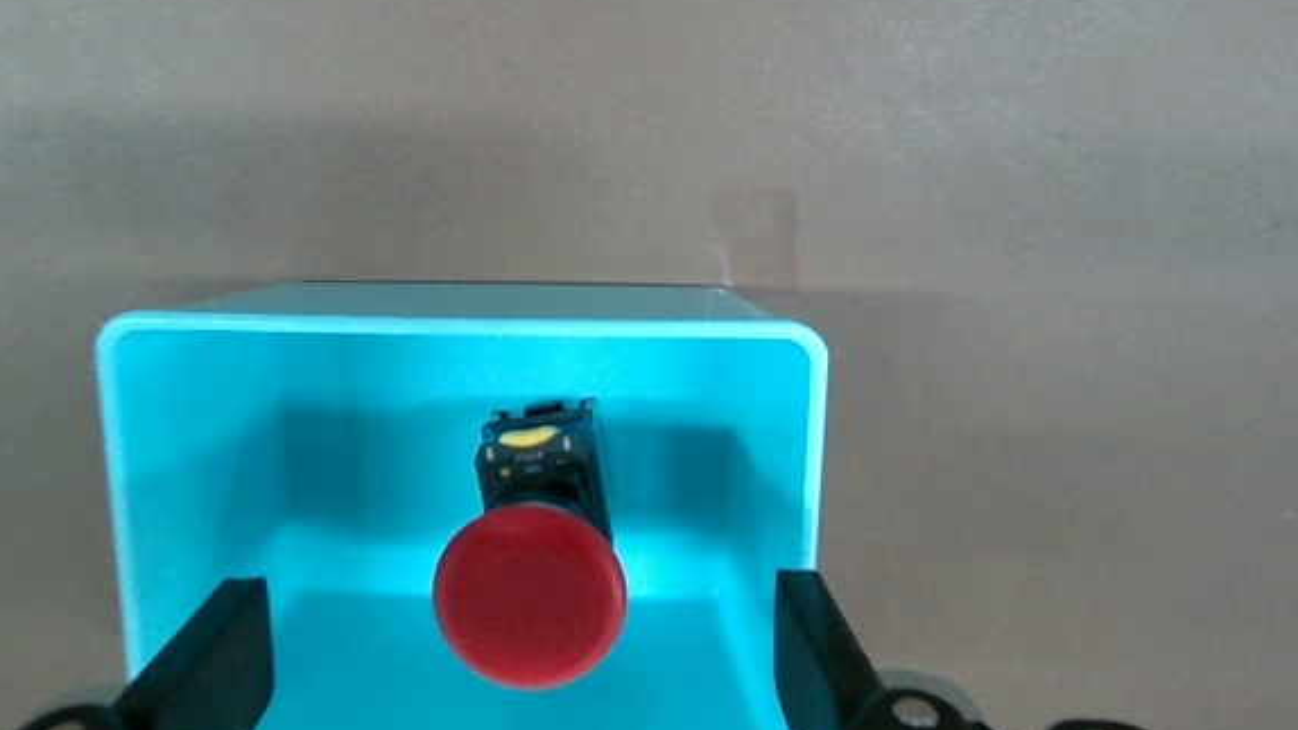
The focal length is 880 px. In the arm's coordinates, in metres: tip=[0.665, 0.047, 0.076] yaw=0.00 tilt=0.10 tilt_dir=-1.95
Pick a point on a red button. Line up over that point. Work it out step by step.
Red button: at (528, 591)
Where the gripper would land: (528, 586)
Error right in the image ≈ 0.000 m
Error up in the image ≈ -0.001 m
Image right, in the arm's axes = (cos(yaw), sin(yaw)) = (cos(0.00), sin(0.00)) = (1.000, 0.000)
Image up, in the arm's axes = (-sin(yaw), cos(yaw)) = (0.000, 1.000)
Move = error right × image right + error up × image up = 0.000 × (1.000, 0.000) + (-0.001) × (0.000, 1.000) = (0.000, -0.001) m
New position = tip + move = (0.665, 0.047) + (0.000, -0.001) = (0.665, 0.046) m
Distance to move = √(0.000² + (-0.001)²) = 0.001 m
Already lined up (within 0.02 m)? 0.001 < 0.02, so yes
